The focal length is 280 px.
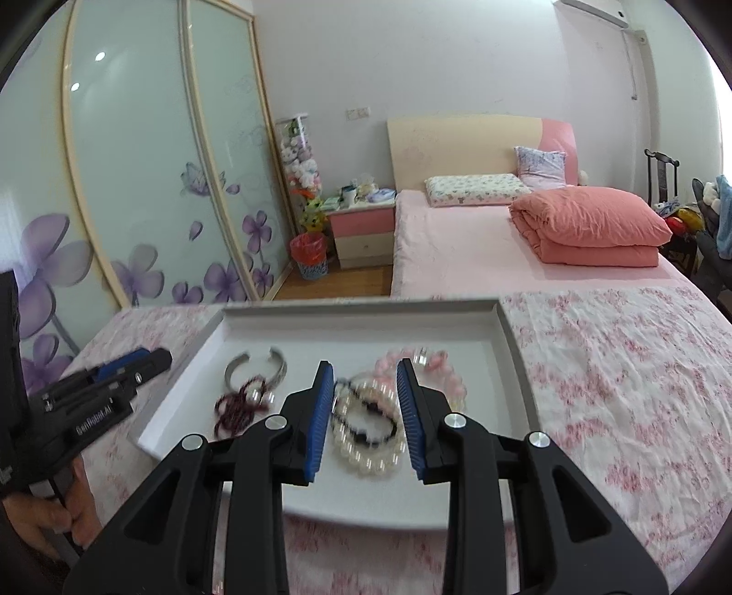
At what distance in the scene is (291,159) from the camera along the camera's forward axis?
1.805m

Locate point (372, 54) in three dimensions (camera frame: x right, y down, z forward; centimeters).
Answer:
(4.9, -175.0, 147.7)

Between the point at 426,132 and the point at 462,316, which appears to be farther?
the point at 426,132

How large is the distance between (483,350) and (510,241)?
105.0 cm

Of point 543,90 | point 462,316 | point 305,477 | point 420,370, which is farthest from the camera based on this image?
point 543,90

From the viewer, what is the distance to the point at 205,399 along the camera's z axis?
24.3cm

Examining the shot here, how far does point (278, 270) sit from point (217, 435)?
6.270ft

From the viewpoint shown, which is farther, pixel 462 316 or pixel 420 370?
pixel 462 316

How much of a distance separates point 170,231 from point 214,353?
107.0 cm

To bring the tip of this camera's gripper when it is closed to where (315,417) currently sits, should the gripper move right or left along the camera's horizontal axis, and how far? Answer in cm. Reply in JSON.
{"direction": "left", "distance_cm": 1.7}

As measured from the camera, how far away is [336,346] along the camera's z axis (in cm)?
28.7

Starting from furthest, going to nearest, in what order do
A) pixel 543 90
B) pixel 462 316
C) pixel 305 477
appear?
1. pixel 543 90
2. pixel 462 316
3. pixel 305 477

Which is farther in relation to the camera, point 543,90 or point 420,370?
point 543,90

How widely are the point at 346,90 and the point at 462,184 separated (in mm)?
1099

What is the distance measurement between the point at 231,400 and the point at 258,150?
6.467ft

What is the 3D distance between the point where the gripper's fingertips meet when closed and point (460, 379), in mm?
119

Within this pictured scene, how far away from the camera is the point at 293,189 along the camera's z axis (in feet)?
6.417

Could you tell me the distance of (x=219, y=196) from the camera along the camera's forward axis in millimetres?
1322

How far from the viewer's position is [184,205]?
111.0 cm

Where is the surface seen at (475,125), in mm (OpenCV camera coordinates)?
(782, -1221, 1625)

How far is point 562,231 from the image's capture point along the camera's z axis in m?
0.806

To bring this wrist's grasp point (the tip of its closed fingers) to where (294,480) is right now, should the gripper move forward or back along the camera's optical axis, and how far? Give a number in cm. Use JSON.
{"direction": "back", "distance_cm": 6.4}

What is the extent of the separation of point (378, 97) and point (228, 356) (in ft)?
6.752

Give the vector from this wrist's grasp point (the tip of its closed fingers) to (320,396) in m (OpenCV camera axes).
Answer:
(-0.017, -0.001, -0.034)

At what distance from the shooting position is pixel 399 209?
65.84 inches

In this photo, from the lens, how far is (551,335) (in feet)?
0.807

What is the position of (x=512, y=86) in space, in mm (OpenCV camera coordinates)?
(1086, -1557, 1438)
